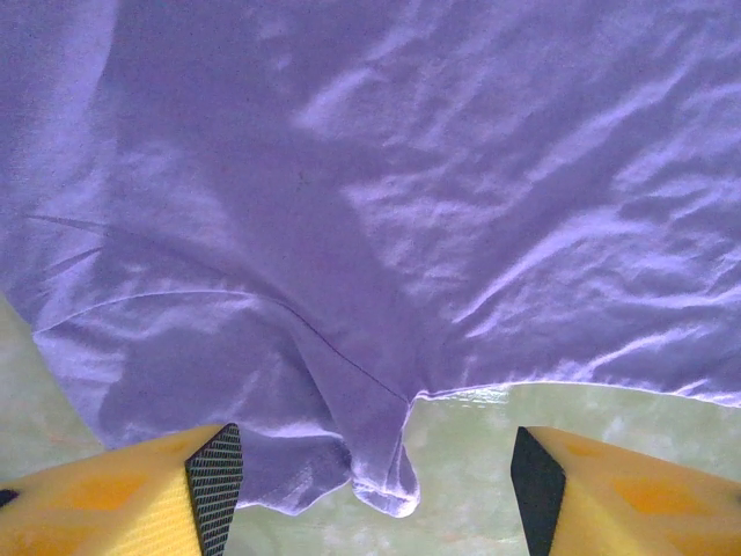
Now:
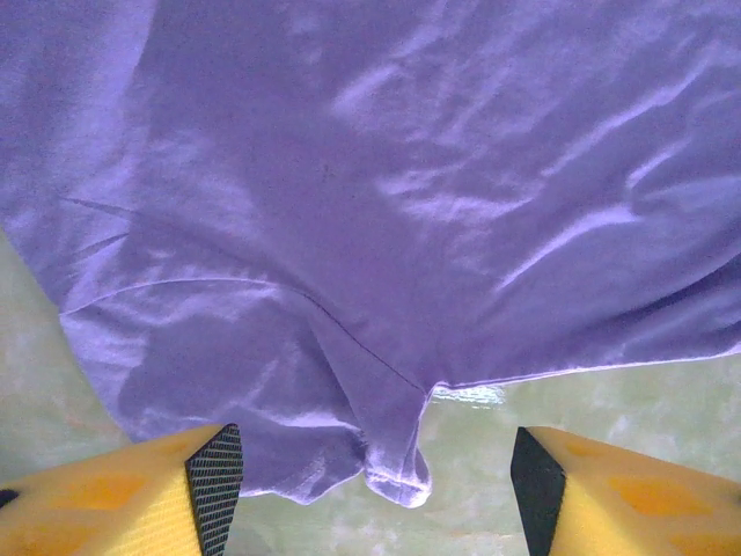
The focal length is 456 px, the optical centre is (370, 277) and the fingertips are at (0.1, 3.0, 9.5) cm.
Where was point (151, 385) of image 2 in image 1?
[132, 400]
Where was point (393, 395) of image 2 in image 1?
[375, 405]
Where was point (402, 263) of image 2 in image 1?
[382, 271]
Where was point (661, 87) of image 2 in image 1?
[648, 83]
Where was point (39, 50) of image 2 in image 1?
out of view
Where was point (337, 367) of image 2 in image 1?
[318, 378]
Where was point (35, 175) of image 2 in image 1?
[1, 193]
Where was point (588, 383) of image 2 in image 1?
[579, 387]
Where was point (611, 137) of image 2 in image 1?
[597, 136]
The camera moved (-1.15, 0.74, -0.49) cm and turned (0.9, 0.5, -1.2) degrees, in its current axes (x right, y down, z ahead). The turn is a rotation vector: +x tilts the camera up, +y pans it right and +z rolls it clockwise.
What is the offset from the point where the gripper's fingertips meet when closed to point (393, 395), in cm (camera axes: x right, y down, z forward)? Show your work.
In image 1: (375, 405)
Lens distortion: small
Corrected for the turn = (375, 405) rotated by (-0.9, -0.5, 1.2) degrees = (368, 413)
Disparity in x = 368 - 393 = -25 px
Pixels from centre = 368 - 370 = -2 px
Depth = (focal length * move right - pixels from centre * move ahead) / disparity = (456 * (-1.15) - (-2) * (-0.49)) / (-25) = (-524.4 - 0.98) / (-25) = -525.38 / (-25) = 21.0 cm
Right of the camera = (x - centre x) * depth / focal length = (393 - 370) * 21.0 / 456 = 1.1 cm
Down from the camera = (y - centre y) * depth / focal length = (395 - 277) * 21.0 / 456 = 5.4 cm
From the fingertips = (right, down, depth) - fingertips = (1.1, 5.4, 21.0) - (0.1, 3.0, 9.5) = (1.0, 2.4, 11.5) cm
Between the fingers? no
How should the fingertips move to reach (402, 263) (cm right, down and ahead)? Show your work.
In image 1: (382, 271)
Lens distortion: small
Corrected for the turn = (382, 271) rotated by (-0.9, -0.5, 1.2) degrees = (378, 278)
Disparity in x = 378 - 402 = -24 px
Pixels from centre = 378 - 370 = 8 px
Depth = (focal length * move right - pixels from centre * move ahead) / disparity = (456 * (-1.15) - 8 * (-0.49)) / (-24) = (-524.4 - (-3.92)) / (-24) = -520.48 / (-24) = 21.7 cm
Right of the camera = (x - centre x) * depth / focal length = (402 - 370) * 21.7 / 456 = 1.5 cm
Down from the camera = (y - centre y) * depth / focal length = (263 - 277) * 21.7 / 456 = -0.7 cm
From the fingertips = (right, down, depth) - fingertips = (1.5, -0.7, 21.7) - (0.1, 3.0, 9.5) = (1.4, -3.7, 12.2) cm
Between the fingers? no
